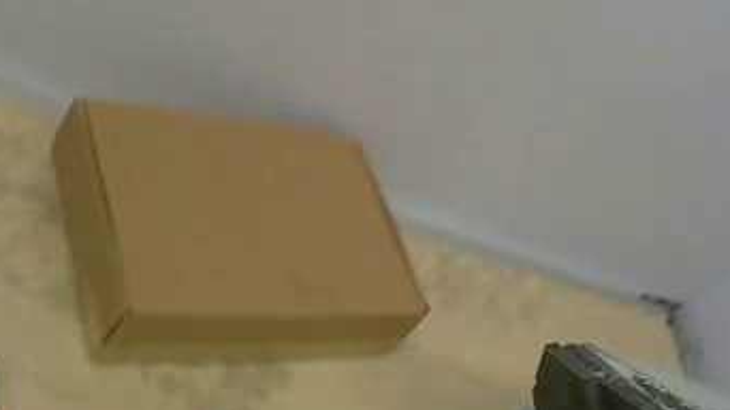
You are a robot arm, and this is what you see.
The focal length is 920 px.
Prompt: What's the actual width across the box at (240, 255) (cm)? Reply in plain English.
Response: I'd estimate 18.8 cm.

Prompt: how long is the box at (240, 255)
Report lengths in cm. Reply in plain English.
Response: close to 26.5 cm

Prompt: What is the distance between the camera and the box at (240, 255) (cm)? Reply in plain English.
Response: The camera is 65.9 cm from the box at (240, 255).

